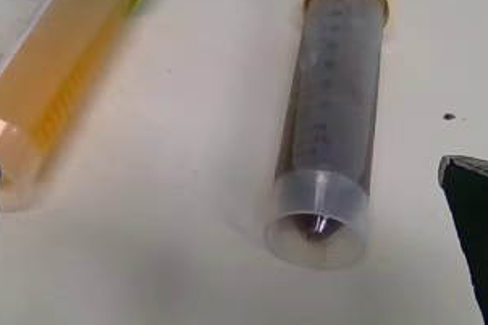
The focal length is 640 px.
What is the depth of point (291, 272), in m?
0.183
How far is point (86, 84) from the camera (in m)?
0.216
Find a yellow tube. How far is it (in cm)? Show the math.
Pixel: (18, 118)
Opposite edges: (16, 44), (87, 89)
Apparent size = sqrt((87 - 16)^2 + (89 - 44)^2) = 84 px
Actual size ≈ 2.7 cm
Distance from the camera = focal length * actual size / apparent size = 640 * 2.7 / 84 = 20.6 cm
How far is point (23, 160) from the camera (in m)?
0.186
